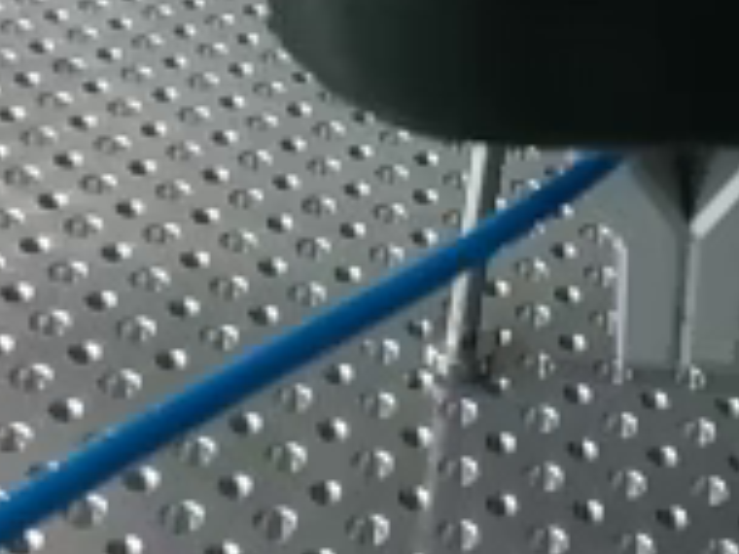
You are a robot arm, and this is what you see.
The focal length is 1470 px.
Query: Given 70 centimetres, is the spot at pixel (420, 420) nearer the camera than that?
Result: Yes
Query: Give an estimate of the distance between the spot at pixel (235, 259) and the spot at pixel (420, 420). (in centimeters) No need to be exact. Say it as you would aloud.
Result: Eight centimetres
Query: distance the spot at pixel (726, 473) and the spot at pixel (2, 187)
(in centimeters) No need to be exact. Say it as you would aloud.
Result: Twenty-one centimetres
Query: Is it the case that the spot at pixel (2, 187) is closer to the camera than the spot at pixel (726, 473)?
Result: No
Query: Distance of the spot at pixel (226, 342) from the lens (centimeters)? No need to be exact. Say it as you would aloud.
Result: Thirty-eight centimetres
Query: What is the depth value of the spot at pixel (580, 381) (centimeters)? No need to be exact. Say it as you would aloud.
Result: Thirty-seven centimetres
